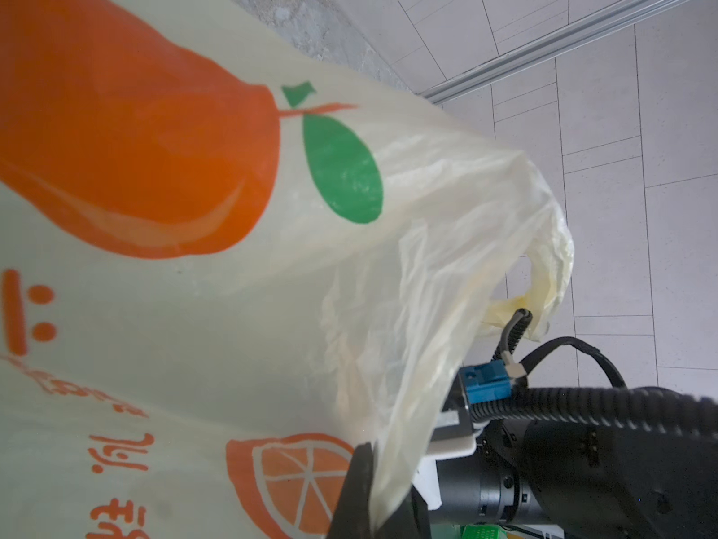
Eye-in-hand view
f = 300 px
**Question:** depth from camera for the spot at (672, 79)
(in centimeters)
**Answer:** ~54.7 cm

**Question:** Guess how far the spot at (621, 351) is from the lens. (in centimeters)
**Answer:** ~61.0 cm

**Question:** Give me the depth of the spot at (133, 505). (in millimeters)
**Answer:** ~121 mm

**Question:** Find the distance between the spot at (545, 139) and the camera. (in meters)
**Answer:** ~0.663 m

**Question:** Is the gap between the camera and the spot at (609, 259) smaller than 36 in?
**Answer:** yep

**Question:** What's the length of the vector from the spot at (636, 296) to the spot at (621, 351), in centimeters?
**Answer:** ~11.3 cm

